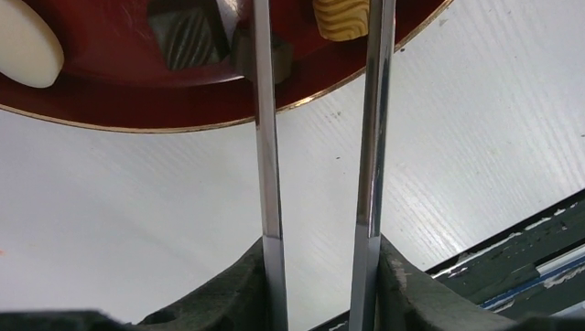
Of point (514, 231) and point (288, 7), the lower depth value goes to point (288, 7).
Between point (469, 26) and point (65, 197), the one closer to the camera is point (469, 26).
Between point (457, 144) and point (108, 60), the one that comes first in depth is point (108, 60).
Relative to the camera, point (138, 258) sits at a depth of 26.0 centimetres.
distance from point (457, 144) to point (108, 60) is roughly 17.7 centimetres
